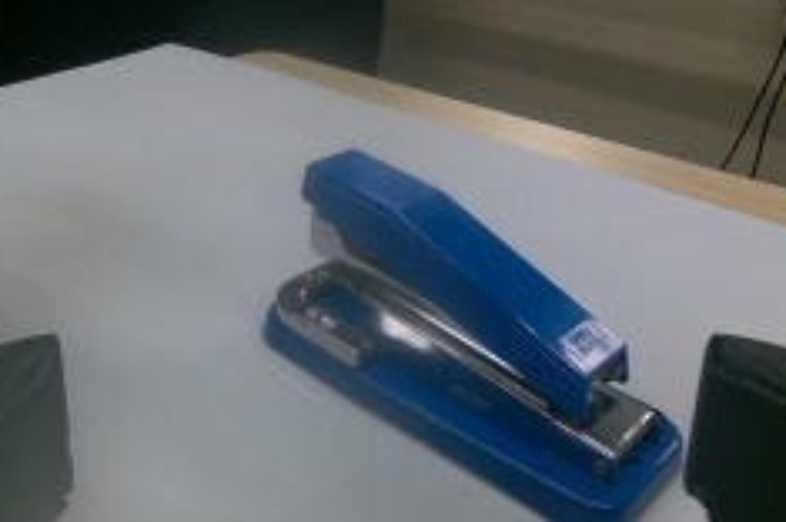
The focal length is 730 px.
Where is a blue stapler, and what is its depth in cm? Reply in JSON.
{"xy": [426, 322], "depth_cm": 22.0}
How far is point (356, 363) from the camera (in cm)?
22.4
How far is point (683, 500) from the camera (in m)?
0.195
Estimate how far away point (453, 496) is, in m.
0.196
